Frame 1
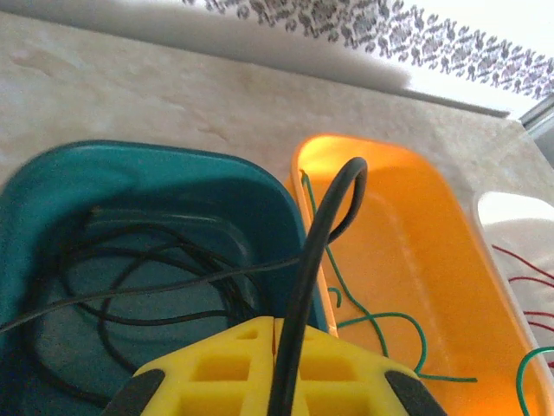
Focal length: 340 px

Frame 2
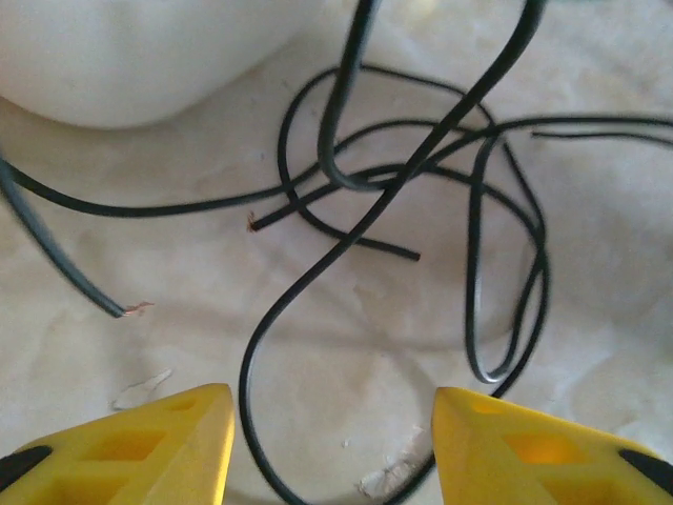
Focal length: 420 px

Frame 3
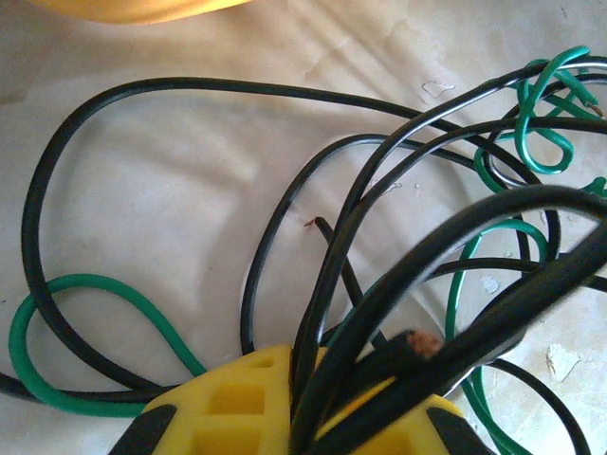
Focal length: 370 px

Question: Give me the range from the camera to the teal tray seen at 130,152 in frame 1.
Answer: The camera is 20.1 cm from the teal tray seen at 130,152 in frame 1.

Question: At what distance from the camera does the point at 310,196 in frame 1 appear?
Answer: Roughly 30.4 cm from the viewpoint.

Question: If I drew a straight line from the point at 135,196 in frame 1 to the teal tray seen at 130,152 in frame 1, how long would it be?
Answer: Around 4.0 cm.

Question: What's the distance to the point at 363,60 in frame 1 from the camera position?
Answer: About 45.9 cm from the camera.

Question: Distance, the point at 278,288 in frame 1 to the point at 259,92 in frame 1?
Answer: About 23.5 cm, straight-line.

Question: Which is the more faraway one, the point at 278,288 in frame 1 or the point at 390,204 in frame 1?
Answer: The point at 390,204 in frame 1 sits farther back.

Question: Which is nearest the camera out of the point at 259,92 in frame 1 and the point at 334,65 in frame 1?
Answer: the point at 259,92 in frame 1

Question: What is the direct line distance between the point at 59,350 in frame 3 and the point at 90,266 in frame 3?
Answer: The distance is about 2.0 cm.

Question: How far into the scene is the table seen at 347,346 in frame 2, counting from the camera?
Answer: Maybe 13.5 cm.

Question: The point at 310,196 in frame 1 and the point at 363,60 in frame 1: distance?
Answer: roughly 26.2 cm

